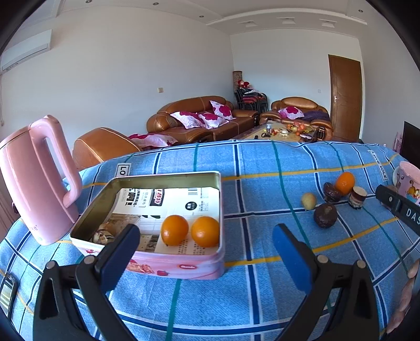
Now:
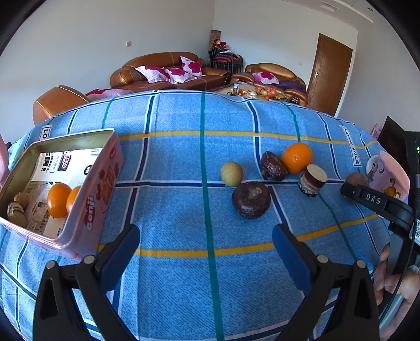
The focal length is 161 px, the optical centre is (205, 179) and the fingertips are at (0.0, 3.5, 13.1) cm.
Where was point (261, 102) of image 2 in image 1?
[313, 145]
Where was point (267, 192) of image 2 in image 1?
[334, 209]
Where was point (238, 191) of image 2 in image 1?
[318, 211]
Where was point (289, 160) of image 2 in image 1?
[340, 186]
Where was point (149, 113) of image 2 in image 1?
[236, 160]
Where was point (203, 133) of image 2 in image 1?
[281, 174]
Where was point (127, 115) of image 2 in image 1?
[217, 160]
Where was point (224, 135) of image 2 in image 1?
[295, 174]
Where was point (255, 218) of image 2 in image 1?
[328, 227]
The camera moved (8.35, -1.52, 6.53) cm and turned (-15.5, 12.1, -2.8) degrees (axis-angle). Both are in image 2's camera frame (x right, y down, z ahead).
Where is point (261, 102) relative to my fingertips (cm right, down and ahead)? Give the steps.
In image 1: (313, 145)
Lens distortion: too large to triangulate
Depth by eye ≈ 23.5 cm
Right of the camera ≈ 9.4 cm
Down from the camera ≈ -12.8 cm
Offset = (right, down, depth) - fingertips = (9.4, -12.8, 23.5) - (0.0, 3.5, 13.1) = (9.4, -16.3, 10.4) cm
Between the fingers? no
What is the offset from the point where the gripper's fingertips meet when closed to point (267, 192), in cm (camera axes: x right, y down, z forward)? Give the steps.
In image 1: (334, 209)
Lens distortion: too large to triangulate
Depth by eye ≈ 14.6 cm
Right of the camera ≈ 6.0 cm
Down from the camera ≈ 1.3 cm
Offset = (right, down, depth) - fingertips = (6.0, 1.3, 14.6) - (0.0, 3.5, 13.1) = (6.0, -2.2, 1.5) cm
Between the fingers? no
